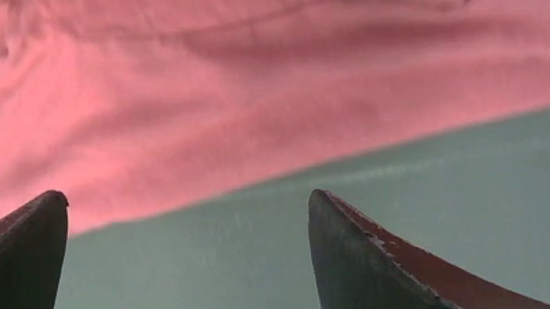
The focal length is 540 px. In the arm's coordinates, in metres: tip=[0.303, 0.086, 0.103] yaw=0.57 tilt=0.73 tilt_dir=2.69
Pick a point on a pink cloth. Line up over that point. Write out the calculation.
Pink cloth: at (143, 4)
Going straight down, the gripper lands at: (278, 127)
Gap right in the image ≈ -0.062 m
Gap up in the image ≈ 0.048 m
Image right, in the arm's axes = (cos(yaw), sin(yaw)) = (cos(0.57), sin(0.57)) = (0.842, 0.540)
Image up, in the arm's axes = (-sin(yaw), cos(yaw)) = (-0.540, 0.842)
Move = gap right × image right + gap up × image up = -0.062 × (0.842, 0.540) + 0.048 × (-0.540, 0.842) = (-0.078, 0.007) m
Goal = tip + move = (0.303, 0.086) + (-0.078, 0.007) = (0.225, 0.093) m
Distance to move = √((-0.078)² + 0.007²) = 0.078 m
Lined up already (within 0.02 m)? 0.078 ≥ 0.02, so no
